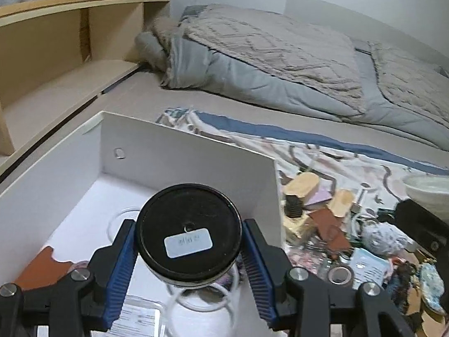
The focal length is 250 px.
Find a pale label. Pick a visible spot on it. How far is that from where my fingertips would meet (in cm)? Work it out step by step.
Where the fingertips would meet: at (187, 227), depth ≈ 13.1 cm
Pale label: at (189, 236), depth ≈ 10.4 cm
Forward = object depth - fingertip depth = 10.4 - 13.1 = -2.7 cm
Right of the fingertips ≈ 0.1 cm
Down from the fingertips ≈ -0.3 cm
Total distance = √(forward² + right² + down²) = √((-2.7)² + 0.1² + (-0.3)²) = 2.7 cm
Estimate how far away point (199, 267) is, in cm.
9.5
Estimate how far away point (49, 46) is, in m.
0.713
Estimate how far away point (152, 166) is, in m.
0.378
